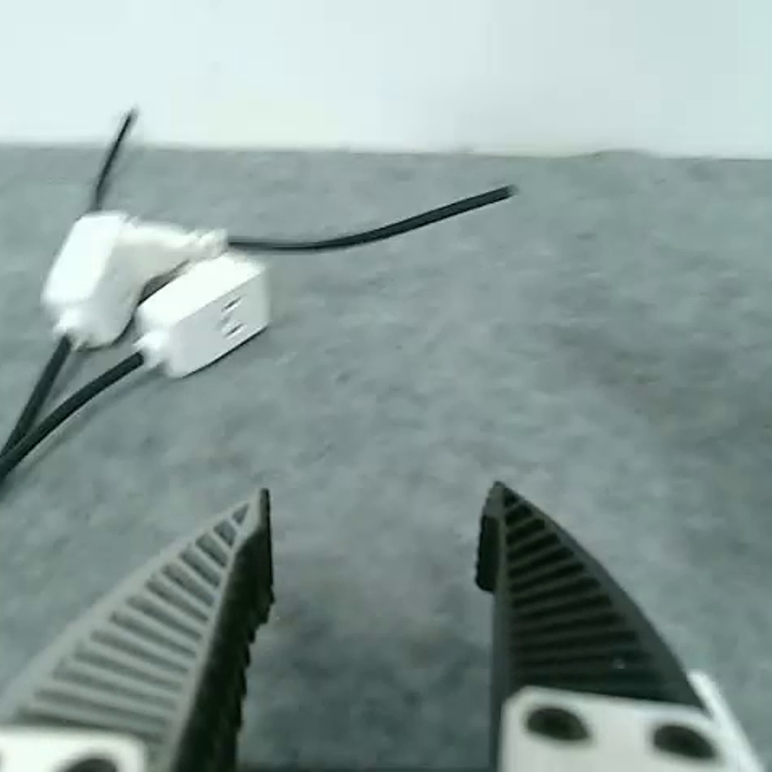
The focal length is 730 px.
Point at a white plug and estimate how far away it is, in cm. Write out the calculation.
Pixel: (212, 307)
Edges: (143, 351), (264, 273)
Span in the image = sqrt((264 - 143)^2 + (351 - 273)^2) = 144 px
Actual span ≈ 5.6 cm
Depth = focal length * actual span / span in the image = 730 * 5.6 / 144 = 28.4 cm
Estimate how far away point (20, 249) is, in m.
0.32
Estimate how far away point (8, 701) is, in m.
0.08
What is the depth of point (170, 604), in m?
0.10
